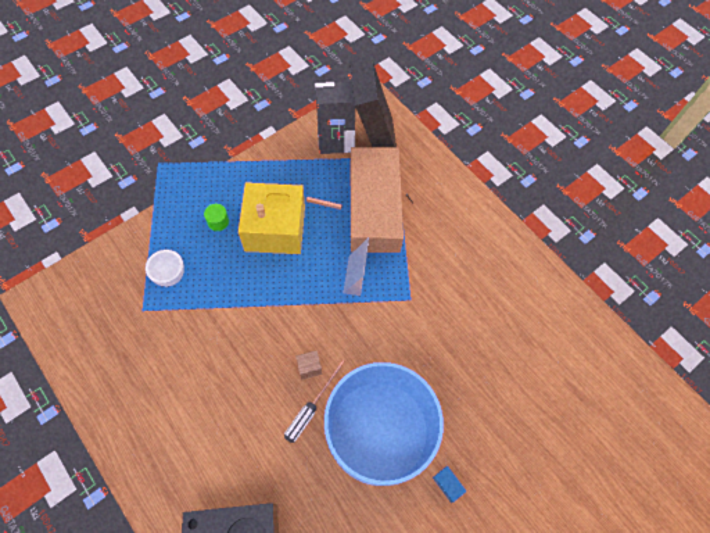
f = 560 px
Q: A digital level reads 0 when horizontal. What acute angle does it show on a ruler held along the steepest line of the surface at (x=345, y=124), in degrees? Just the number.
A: 90
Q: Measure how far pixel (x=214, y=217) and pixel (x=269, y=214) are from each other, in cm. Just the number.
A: 10.7
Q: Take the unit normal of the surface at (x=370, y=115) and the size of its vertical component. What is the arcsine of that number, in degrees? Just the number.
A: 0
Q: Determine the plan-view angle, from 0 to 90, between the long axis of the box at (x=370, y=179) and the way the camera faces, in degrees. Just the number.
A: 5
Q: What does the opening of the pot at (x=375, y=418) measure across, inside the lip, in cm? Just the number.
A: 15.3
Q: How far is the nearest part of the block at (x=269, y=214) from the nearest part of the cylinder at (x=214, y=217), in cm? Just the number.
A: 3.3
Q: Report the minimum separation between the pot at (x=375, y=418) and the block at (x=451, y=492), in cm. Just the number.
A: 2.2
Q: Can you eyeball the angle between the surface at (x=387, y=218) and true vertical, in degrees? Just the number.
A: 90
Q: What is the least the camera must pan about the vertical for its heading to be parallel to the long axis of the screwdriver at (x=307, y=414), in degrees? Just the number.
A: 30
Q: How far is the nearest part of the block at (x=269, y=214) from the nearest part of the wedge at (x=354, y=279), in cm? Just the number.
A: 8.3
